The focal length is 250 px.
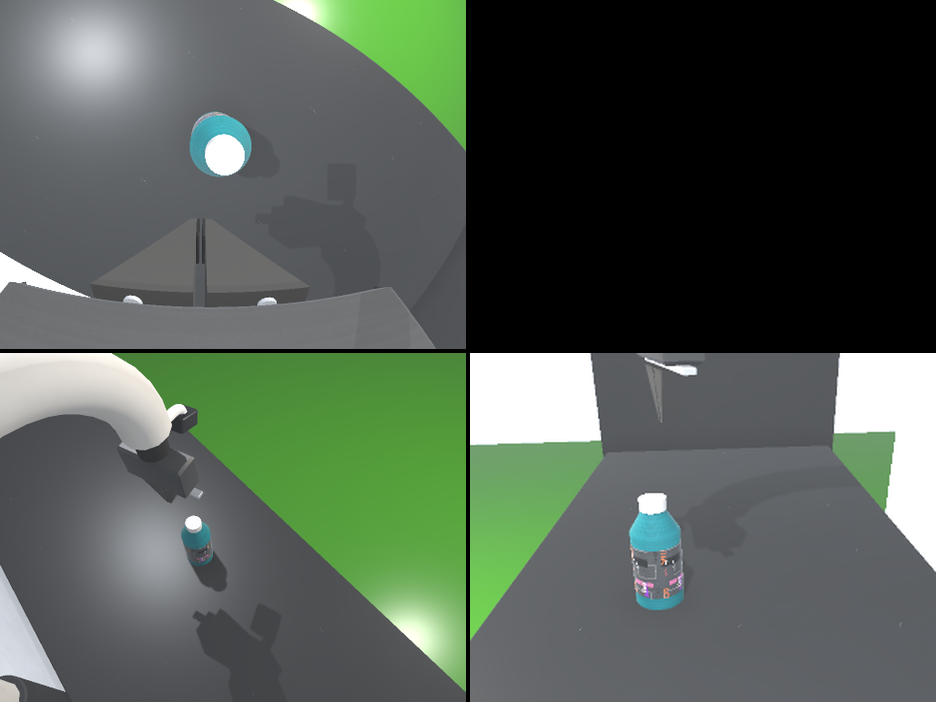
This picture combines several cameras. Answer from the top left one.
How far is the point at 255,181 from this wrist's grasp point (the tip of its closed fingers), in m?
0.226

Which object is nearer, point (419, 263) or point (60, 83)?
point (60, 83)

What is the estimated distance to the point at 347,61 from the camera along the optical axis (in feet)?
0.999

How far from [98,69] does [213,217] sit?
249mm

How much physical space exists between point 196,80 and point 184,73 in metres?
0.017

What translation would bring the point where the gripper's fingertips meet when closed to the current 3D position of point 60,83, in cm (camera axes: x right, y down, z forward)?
(-20.8, -14.8, 14.6)

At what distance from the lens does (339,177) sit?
1.154 feet

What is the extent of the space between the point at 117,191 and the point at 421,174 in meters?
0.503

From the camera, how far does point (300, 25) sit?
284 mm

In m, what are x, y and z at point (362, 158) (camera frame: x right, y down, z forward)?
(0.196, -0.024, 0.348)

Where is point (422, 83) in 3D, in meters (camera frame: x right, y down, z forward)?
(1.278, -0.594, 1.282)

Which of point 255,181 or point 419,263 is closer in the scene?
point 255,181

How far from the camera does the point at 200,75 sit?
0.943 ft

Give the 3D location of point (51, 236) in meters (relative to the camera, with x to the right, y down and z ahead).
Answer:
(-0.287, 0.101, 0.320)

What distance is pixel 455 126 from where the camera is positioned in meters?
1.416

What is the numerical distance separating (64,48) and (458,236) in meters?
0.881

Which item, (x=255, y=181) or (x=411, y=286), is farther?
(x=411, y=286)

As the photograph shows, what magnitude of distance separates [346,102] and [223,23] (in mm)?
193

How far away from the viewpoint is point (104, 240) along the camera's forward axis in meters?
0.333

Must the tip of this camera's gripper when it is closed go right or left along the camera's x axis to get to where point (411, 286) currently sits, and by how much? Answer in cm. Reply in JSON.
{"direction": "right", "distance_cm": 45.4}

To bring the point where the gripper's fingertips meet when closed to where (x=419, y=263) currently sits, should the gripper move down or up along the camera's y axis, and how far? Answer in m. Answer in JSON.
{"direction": "down", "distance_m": 0.174}

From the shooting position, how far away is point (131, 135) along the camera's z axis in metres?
0.296

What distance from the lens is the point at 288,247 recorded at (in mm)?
374

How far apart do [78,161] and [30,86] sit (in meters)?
0.132

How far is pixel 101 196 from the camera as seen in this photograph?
1.027 feet
